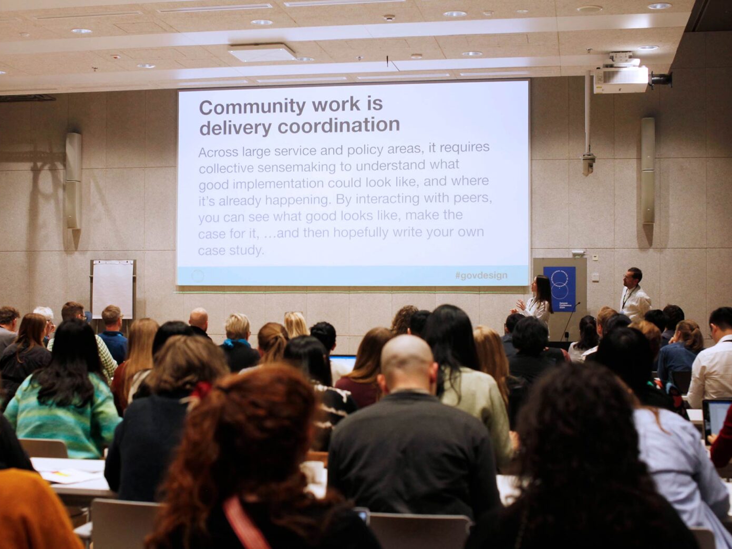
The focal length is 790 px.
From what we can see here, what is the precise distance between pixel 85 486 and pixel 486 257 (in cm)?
769

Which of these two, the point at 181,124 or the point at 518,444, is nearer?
the point at 518,444

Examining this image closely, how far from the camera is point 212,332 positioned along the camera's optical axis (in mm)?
11145

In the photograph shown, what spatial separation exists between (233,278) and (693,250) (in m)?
6.12

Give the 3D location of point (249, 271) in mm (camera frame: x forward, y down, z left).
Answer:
(10859, -44, 1607)

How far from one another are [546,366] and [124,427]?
2.88 meters

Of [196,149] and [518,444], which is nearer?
[518,444]

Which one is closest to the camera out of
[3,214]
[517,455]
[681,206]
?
[517,455]

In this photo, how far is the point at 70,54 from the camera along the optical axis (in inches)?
337

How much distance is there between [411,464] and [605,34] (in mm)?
6440

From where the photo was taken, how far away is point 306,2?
23.0 feet

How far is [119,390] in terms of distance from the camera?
16.0 ft

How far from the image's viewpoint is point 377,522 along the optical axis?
2.34m

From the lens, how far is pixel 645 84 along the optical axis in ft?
26.8

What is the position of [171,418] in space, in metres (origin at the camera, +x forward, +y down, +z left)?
(2.65, 0.49, 0.66)

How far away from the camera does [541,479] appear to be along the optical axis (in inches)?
57.0

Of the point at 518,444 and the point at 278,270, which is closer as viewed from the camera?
the point at 518,444

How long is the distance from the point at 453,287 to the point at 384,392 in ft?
25.1

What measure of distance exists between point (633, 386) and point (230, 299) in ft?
28.2

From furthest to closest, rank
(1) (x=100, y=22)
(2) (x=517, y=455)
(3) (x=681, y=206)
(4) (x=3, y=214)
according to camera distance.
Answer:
(4) (x=3, y=214) > (3) (x=681, y=206) > (1) (x=100, y=22) > (2) (x=517, y=455)

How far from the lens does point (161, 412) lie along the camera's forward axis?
2655 millimetres

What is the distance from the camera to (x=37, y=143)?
1183 cm

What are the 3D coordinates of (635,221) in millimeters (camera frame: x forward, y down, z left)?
(10221, -683, -3503)
